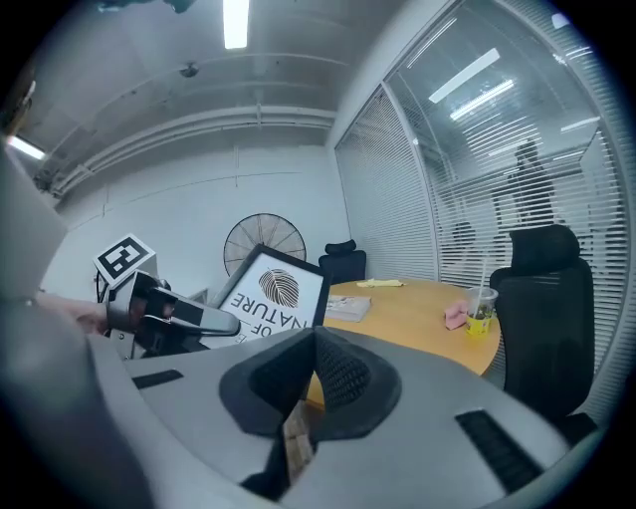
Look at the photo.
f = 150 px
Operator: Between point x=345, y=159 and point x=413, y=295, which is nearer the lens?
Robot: Point x=413, y=295.
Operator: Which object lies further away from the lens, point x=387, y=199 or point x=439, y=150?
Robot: Point x=387, y=199.
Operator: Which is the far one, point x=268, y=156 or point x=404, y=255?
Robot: Point x=268, y=156.
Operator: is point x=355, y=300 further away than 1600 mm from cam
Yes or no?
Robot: No.
